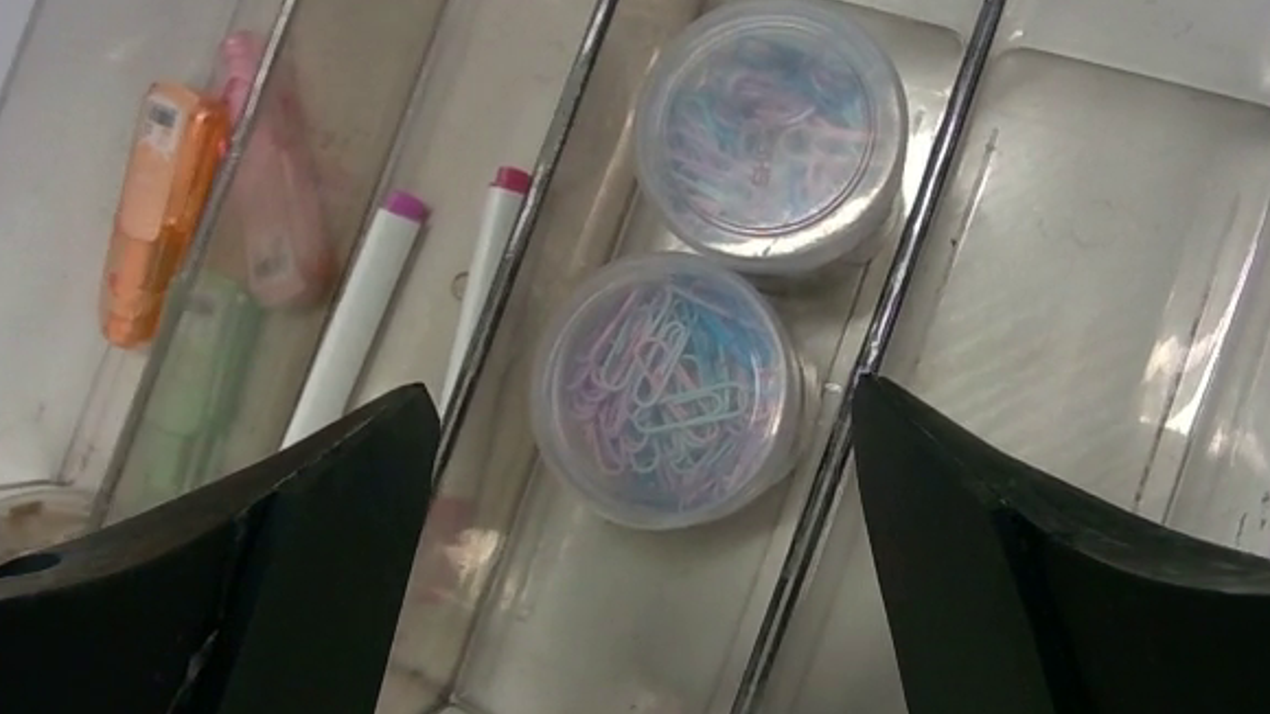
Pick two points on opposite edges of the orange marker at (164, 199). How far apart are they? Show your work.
Real span ≈ 8.4 cm
Endpoints: (125, 347), (193, 91)
Span in the image = √((193 − 125)² + (347 − 91)²) = 265 px
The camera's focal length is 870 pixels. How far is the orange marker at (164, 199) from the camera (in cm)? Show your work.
Depth = focal length × real span ÷ span in the image = 870 × 8.4 ÷ 265 = 27.6 cm
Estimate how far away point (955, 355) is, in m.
0.222
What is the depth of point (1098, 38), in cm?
21.2
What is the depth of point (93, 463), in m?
0.283
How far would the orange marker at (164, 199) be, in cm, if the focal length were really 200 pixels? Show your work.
Depth = focal length × real span ÷ span in the image = 200 × 8.4 ÷ 265 = 6.3 cm
